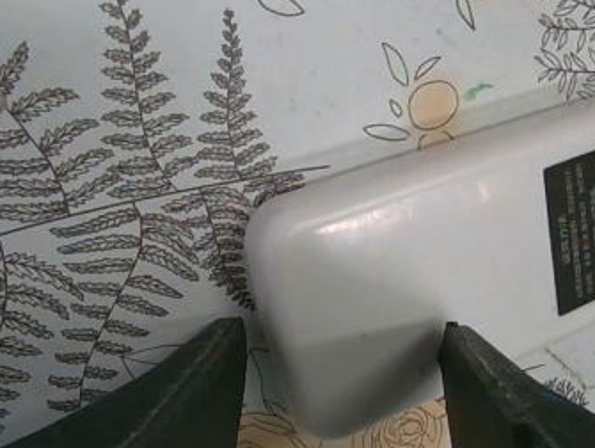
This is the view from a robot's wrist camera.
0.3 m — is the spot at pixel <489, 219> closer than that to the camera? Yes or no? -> yes
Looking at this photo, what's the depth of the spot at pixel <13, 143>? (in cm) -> 12.9 cm
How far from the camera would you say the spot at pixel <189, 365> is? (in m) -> 0.115 m
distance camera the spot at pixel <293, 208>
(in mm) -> 133 mm
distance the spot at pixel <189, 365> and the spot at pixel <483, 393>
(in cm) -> 4.8 cm
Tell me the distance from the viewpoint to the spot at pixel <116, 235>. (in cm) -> 13.9 cm
